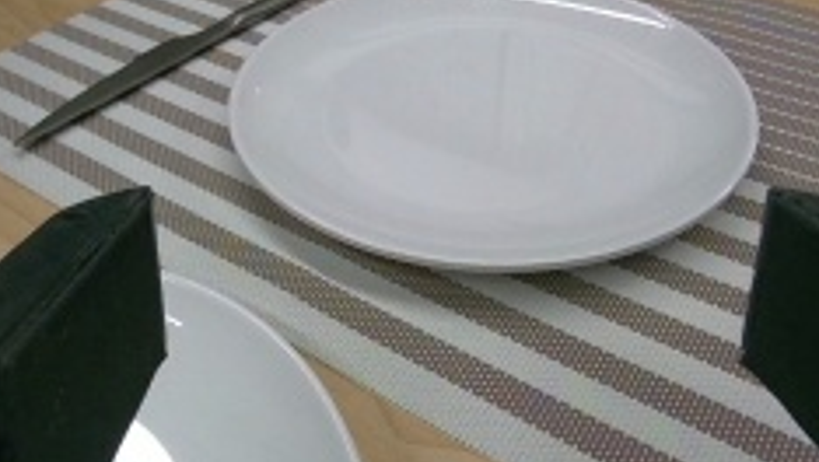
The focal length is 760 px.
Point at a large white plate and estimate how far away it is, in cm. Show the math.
Pixel: (498, 124)
Endpoints: (232, 124), (757, 124)
Span in pixels = 757 - 232 = 525 px
Actual span ~ 19.2 cm
Distance = focal length * actual span / span in pixels = 760 * 19.2 / 525 = 27.8 cm
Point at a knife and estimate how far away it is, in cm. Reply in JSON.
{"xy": [173, 50], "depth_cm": 35.8}
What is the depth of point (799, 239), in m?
0.08
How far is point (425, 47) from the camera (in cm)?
35.1
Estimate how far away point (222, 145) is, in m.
0.31
